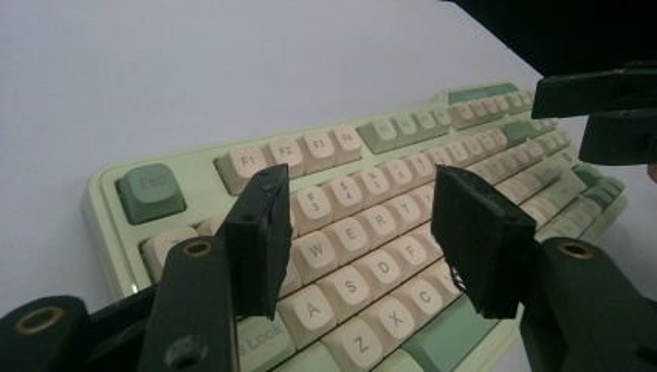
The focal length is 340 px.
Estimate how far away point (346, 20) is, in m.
0.36
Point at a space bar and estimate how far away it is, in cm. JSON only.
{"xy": [439, 346], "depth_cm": 13.1}
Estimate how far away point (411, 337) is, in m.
0.13
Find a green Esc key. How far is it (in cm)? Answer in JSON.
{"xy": [149, 189], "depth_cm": 11.7}
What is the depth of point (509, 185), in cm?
21.7
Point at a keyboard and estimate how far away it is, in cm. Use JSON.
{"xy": [375, 313], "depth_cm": 12.8}
